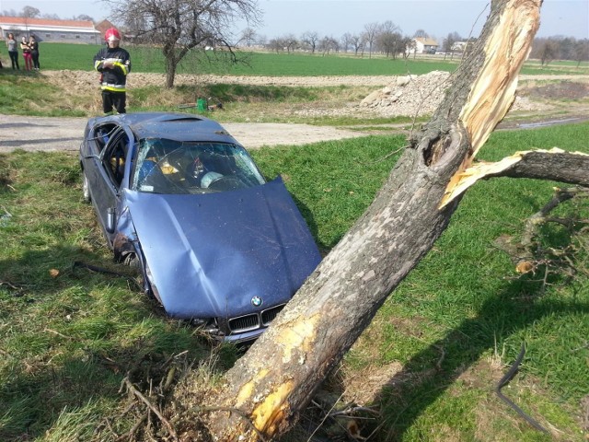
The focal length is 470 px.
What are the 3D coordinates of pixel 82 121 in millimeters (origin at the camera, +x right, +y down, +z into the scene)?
(-5815, -2737, 12922)

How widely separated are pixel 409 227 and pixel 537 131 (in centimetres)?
1343

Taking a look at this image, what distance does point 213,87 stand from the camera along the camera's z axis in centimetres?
2080

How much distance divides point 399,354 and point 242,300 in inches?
62.0

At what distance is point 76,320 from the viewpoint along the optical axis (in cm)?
361

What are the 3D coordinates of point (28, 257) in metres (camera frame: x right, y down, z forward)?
(-2.59, 0.35, 4.58)

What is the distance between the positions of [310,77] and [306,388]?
33599 mm

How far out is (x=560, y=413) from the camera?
11.5 feet

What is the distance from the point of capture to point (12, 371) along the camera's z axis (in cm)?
293

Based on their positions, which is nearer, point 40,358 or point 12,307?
point 40,358

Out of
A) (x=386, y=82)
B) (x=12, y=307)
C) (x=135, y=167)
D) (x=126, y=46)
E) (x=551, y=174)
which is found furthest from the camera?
(x=386, y=82)

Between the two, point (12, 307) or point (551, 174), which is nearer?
point (551, 174)

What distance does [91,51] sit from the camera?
48000 millimetres

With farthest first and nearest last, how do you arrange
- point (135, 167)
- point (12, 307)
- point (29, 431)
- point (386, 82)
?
point (386, 82), point (135, 167), point (12, 307), point (29, 431)

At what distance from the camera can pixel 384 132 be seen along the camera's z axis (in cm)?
1470

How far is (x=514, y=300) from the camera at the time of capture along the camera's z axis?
464 centimetres

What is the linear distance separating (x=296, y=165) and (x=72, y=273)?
5212 millimetres

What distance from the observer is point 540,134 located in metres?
12.9

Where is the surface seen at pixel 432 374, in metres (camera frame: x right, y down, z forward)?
(1.16, 1.30, 3.99)

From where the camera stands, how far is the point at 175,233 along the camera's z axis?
4.22m

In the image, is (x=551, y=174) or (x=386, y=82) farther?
(x=386, y=82)

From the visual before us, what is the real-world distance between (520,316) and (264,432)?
9.47 ft

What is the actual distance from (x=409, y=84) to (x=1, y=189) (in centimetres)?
1980
